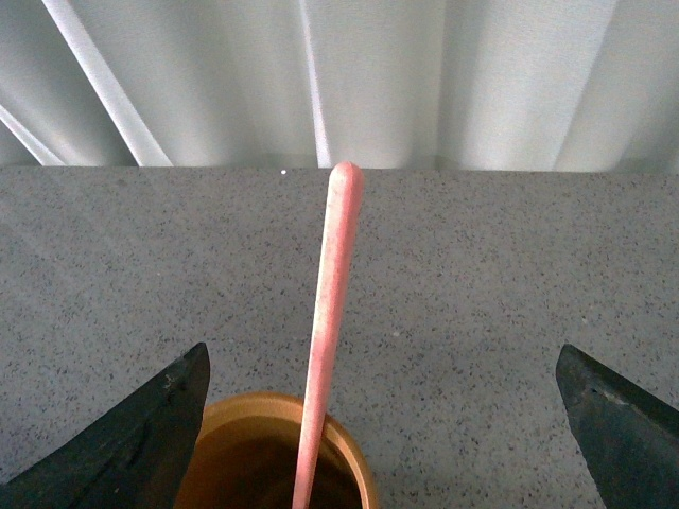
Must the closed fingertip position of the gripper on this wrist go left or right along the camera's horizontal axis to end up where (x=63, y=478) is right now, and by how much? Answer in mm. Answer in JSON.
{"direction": "left", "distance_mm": 49}

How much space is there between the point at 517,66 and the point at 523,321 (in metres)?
0.19

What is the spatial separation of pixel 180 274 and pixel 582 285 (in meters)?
0.32

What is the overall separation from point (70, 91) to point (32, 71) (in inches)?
1.26

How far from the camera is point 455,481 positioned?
0.24m

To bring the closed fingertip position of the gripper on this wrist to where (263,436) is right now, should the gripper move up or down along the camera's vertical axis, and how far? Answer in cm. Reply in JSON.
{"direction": "down", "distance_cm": 4.8}

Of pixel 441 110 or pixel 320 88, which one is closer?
pixel 320 88

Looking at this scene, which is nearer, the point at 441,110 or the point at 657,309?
the point at 657,309

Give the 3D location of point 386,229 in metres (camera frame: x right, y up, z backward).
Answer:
(0.040, 0.026, -0.363)

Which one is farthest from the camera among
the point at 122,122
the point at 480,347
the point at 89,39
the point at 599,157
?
the point at 122,122

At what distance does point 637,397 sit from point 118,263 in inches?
15.40

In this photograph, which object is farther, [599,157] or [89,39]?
[599,157]

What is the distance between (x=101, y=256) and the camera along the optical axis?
1.257ft

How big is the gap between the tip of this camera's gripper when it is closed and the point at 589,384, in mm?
46

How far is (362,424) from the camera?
26.7 cm

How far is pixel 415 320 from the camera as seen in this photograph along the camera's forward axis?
30.8cm

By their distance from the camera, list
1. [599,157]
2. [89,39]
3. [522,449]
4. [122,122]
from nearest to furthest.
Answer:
[522,449], [89,39], [599,157], [122,122]

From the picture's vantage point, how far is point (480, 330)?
0.977ft

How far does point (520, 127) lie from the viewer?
35.4 cm

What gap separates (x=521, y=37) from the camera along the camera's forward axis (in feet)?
0.98

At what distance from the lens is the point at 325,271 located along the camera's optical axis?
0.12m

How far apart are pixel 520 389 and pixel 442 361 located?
2.01 inches

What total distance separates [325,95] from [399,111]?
0.220 feet

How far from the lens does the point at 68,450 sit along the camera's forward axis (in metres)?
0.07

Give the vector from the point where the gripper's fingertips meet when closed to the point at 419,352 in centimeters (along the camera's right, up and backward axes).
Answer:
(4.7, -4.2, -19.2)

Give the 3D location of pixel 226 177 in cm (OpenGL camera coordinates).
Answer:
(-11.5, 8.3, -42.8)

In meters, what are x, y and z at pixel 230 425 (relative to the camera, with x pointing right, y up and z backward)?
(-0.040, -0.061, -0.155)
